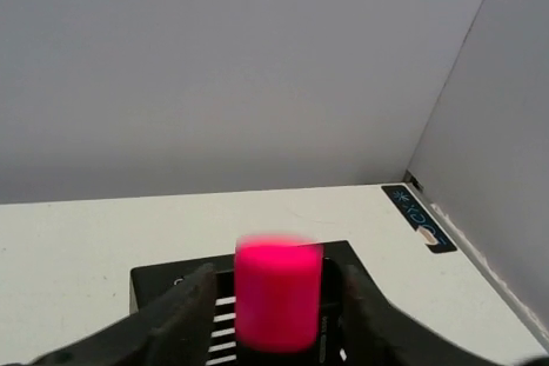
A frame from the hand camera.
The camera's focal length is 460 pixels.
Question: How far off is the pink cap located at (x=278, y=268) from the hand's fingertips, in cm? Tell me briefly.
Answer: Straight-line range from the fingertips to the pink cap located at (x=278, y=268): 0.7 centimetres.

